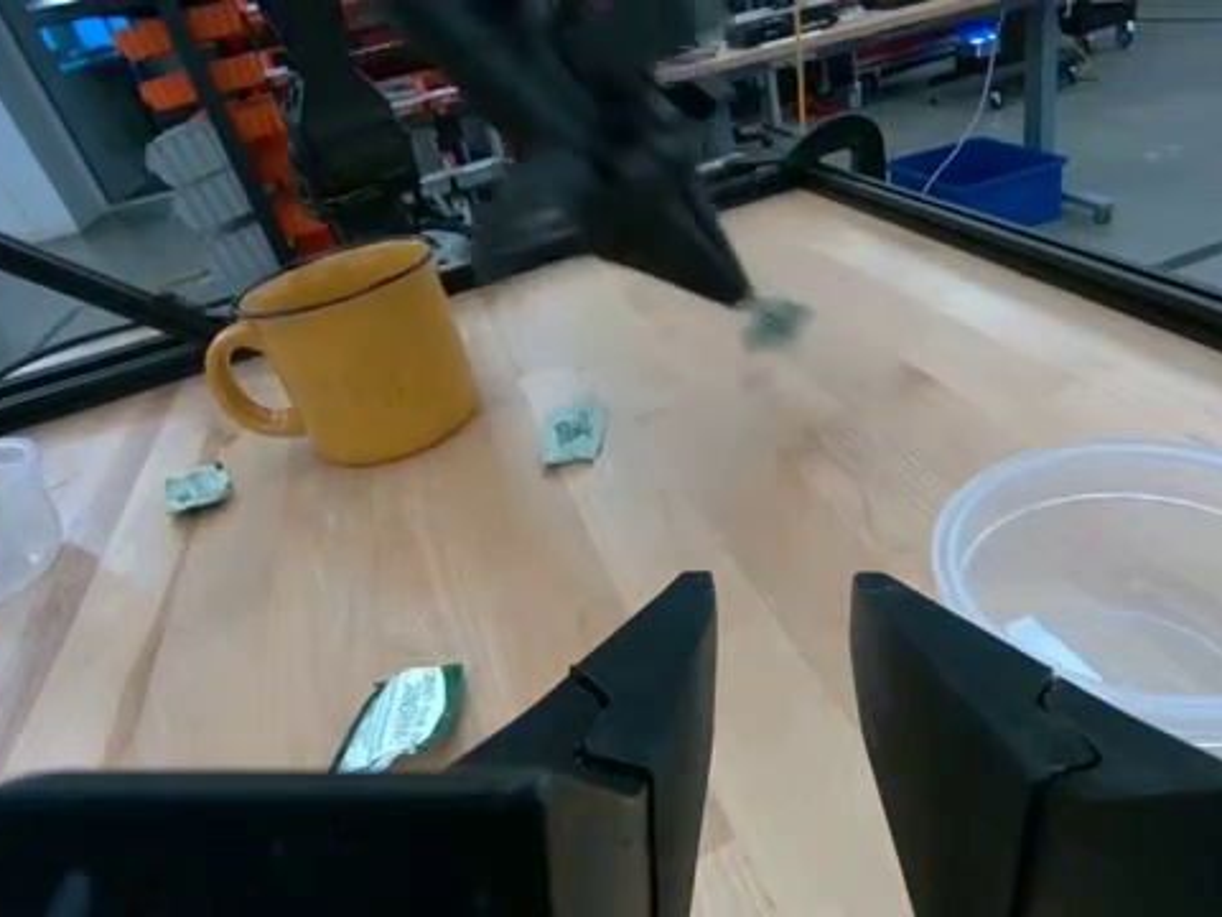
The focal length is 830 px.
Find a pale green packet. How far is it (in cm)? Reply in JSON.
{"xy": [408, 711], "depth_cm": 28.2}
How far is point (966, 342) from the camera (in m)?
0.437
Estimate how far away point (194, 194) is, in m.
2.352
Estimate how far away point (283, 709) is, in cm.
30.5
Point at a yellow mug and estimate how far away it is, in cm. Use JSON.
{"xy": [347, 322], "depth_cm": 40.6}
